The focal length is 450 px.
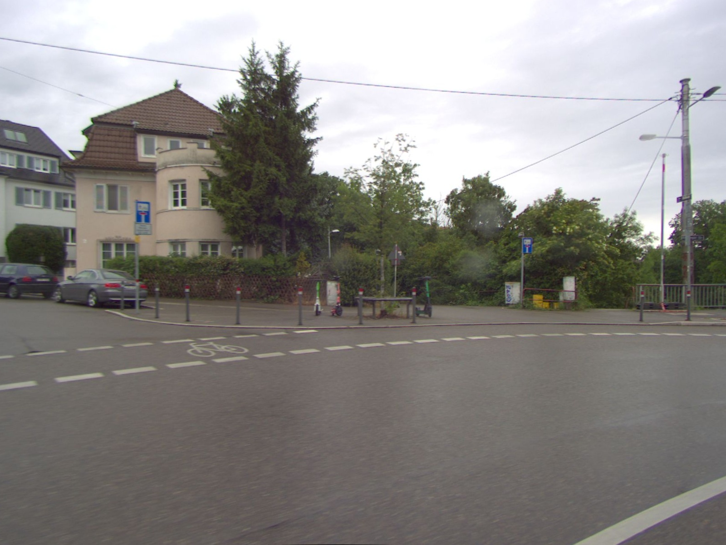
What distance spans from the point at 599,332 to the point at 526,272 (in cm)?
1149

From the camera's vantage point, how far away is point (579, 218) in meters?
20.9

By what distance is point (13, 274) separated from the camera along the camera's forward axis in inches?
700

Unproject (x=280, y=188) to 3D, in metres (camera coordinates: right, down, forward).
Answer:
(-4.30, -4.18, 23.00)

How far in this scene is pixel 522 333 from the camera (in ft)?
33.7

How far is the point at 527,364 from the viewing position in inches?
281

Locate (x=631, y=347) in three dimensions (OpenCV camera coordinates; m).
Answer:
(5.20, 1.40, 8.99)

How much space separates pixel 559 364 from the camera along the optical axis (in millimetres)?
7226

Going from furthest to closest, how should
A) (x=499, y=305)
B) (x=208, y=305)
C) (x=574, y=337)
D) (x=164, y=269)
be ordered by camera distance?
(x=164, y=269) > (x=499, y=305) > (x=208, y=305) > (x=574, y=337)

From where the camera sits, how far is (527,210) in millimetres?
23038

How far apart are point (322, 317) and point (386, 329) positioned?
2.58 meters

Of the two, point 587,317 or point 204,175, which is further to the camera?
point 204,175

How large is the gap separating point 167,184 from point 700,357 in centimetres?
2306

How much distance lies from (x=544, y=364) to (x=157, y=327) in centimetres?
775

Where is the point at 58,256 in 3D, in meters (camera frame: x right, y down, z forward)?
(-24.45, -1.21, 34.59)

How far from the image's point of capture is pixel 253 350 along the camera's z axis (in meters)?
7.40

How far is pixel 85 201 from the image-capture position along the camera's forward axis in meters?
23.5

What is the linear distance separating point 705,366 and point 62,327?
39.3 ft

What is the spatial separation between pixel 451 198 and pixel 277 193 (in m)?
18.4

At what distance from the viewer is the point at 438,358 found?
290 inches

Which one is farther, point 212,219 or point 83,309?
point 212,219

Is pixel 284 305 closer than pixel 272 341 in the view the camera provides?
No

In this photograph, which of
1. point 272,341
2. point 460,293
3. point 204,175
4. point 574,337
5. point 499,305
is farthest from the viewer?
point 460,293
